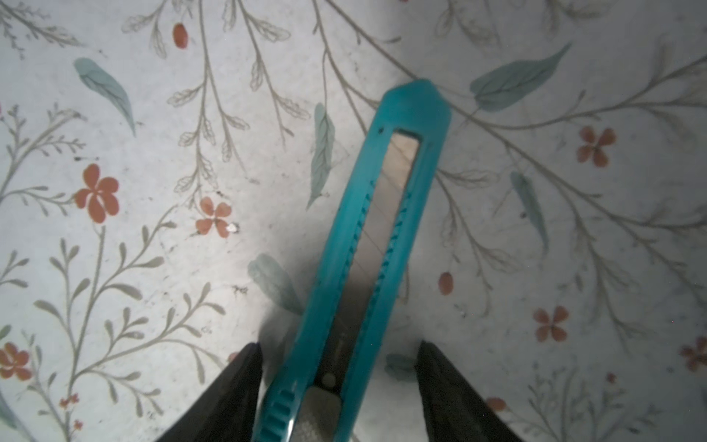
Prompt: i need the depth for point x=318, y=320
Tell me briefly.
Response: In camera coordinates, point x=318, y=320 has a depth of 85 mm.

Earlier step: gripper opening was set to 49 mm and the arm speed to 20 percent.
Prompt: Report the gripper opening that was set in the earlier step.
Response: 49 mm

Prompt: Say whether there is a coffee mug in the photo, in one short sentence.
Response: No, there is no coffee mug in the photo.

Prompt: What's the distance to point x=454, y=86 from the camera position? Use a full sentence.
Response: The estimated depth of point x=454, y=86 from the camera is 88 mm.

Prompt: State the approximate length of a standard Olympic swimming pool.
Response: About 50 metres

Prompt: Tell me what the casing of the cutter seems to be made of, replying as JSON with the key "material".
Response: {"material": "plastic"}

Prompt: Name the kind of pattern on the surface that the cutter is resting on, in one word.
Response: Floral

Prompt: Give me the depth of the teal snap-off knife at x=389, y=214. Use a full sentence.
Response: The teal snap-off knife at x=389, y=214 lies at roughly 89 mm from the camera.

